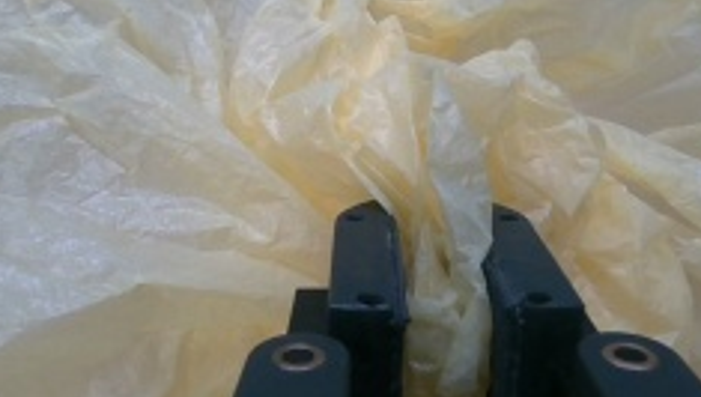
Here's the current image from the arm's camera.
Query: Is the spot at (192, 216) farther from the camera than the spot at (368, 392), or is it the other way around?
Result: Checking the spot at (192, 216) against the spot at (368, 392), the farther from the camera turns out to be the spot at (192, 216).
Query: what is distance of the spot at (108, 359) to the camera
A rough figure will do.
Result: From the viewpoint of this photo, the spot at (108, 359) is 14 centimeters away.
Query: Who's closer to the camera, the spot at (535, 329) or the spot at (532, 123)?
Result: Comparing the spot at (535, 329) with the spot at (532, 123), the nearer to the camera is the spot at (535, 329).
